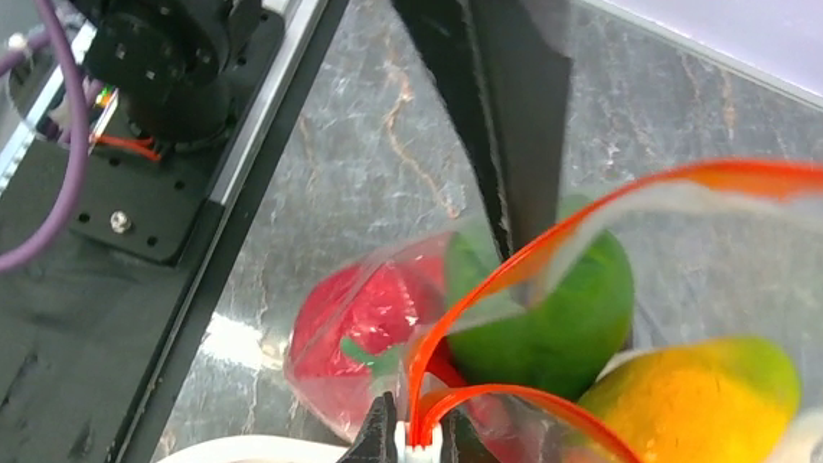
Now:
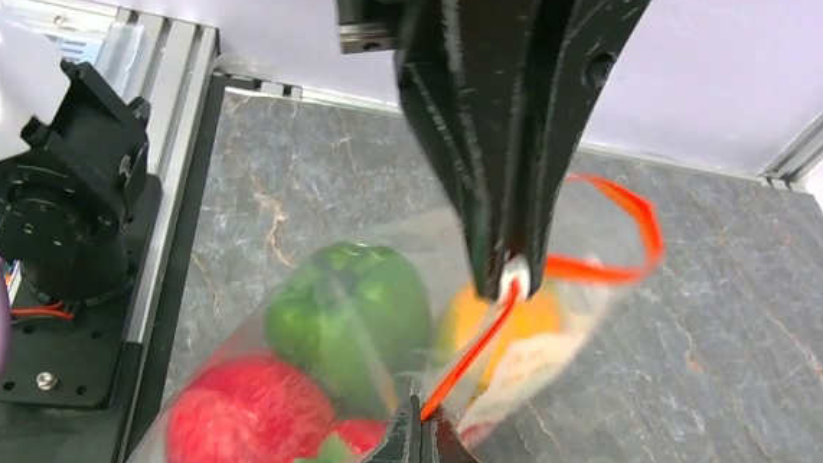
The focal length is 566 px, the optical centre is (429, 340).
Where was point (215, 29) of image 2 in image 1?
out of view
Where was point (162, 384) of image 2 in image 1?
[235, 255]
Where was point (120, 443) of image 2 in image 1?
[180, 306]
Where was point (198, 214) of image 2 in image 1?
[317, 71]
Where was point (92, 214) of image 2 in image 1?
[190, 46]
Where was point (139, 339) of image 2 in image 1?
[222, 200]
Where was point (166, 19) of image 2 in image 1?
out of view
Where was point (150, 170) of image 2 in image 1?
[274, 6]
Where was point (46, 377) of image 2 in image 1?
[121, 218]
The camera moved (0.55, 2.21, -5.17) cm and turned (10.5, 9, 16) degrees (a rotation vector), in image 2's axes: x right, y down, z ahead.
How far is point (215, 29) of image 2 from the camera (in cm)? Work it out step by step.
In image 1: out of view, so can't triangulate
Estimated depth ≈ 56.5 cm
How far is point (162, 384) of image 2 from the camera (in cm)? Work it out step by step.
In image 1: (235, 255)
Lens distortion: small
Corrected for the turn = (235, 255) rotated by (-10.5, -9, -16) degrees = (128, 429)
Shift in y = 429 - 384 = 45 px
Pixels from centre = 429 - 340 = 89 px
Depth = (focal length × move down - pixels from centre × move ahead) / shift = (566 × 2.21 - 89 × (-5.17)) / 45 = (1250.86 - (-460.13)) / 45 = 1710.99 / 45 = 38.0 cm
